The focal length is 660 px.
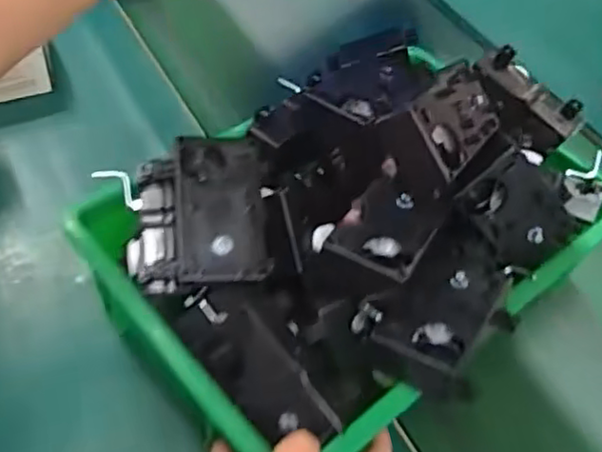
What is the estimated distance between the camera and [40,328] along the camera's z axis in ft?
1.79

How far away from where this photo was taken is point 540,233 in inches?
20.74

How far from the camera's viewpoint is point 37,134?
70.2 centimetres

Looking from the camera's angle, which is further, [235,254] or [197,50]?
[197,50]

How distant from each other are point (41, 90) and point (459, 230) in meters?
0.48

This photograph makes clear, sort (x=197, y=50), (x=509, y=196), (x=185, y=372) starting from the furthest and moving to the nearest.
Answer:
(x=197, y=50) → (x=509, y=196) → (x=185, y=372)

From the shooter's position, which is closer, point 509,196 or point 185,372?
point 185,372

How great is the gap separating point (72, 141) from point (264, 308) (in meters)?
0.40

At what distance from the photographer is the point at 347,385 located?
0.44 metres

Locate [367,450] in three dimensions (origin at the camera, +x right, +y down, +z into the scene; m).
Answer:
(0.041, 0.142, 0.414)

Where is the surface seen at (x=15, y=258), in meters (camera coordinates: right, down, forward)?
(-0.256, 0.029, 0.568)

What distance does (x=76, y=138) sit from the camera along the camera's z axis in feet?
2.36

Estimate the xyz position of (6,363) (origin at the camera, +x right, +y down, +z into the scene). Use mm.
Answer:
(-250, 117, 535)

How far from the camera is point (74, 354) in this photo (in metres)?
0.54

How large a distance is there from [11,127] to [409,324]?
0.49m

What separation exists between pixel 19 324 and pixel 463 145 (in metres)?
0.39

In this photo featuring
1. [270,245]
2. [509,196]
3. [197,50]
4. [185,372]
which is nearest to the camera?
[185,372]

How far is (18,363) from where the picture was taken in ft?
1.76

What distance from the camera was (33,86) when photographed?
0.71 meters

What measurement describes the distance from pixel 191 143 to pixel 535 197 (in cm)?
26.6

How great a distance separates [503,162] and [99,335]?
1.160 feet

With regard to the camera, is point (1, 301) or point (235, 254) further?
point (1, 301)

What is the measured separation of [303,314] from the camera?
45.7 cm
